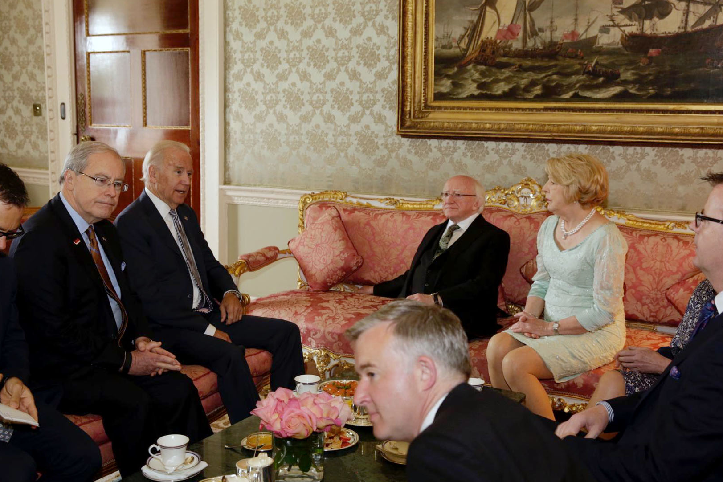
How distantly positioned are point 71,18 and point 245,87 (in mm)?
1891

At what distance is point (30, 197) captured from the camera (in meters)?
7.11

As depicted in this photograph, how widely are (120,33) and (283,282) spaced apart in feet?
8.30

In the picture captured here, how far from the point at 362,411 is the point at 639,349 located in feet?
3.59

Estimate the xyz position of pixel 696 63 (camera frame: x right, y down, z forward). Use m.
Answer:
(1.89, -1.00, 4.16)

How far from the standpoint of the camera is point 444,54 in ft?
15.9

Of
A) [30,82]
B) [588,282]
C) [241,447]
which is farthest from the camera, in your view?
[30,82]

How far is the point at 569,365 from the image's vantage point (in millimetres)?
3386

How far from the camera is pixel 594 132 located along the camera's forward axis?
444 centimetres

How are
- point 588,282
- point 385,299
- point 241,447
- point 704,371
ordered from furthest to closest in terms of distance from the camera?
point 385,299, point 588,282, point 241,447, point 704,371

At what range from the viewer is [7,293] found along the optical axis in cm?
263

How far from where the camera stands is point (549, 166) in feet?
11.8

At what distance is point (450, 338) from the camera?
4.60ft

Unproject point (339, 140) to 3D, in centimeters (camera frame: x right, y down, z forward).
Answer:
(-16, -74, 539)

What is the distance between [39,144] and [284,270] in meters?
2.91

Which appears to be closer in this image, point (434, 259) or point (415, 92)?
point (434, 259)

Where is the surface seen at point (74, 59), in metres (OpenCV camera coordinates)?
(-2.52, -1.59, 6.42)

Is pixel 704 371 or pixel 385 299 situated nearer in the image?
pixel 704 371

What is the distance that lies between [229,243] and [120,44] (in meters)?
1.94

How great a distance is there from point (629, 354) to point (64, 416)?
215cm

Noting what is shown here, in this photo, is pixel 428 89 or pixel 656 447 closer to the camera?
pixel 656 447

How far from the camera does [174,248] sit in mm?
3597

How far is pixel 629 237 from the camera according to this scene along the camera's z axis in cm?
397
